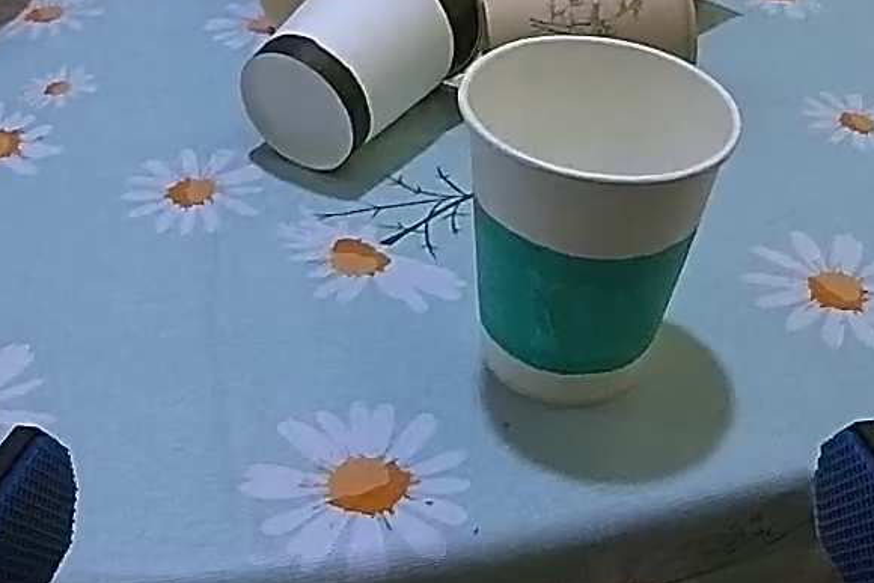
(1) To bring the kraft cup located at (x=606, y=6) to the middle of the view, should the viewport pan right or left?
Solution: right
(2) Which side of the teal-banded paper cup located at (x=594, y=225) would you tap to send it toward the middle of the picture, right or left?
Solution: right
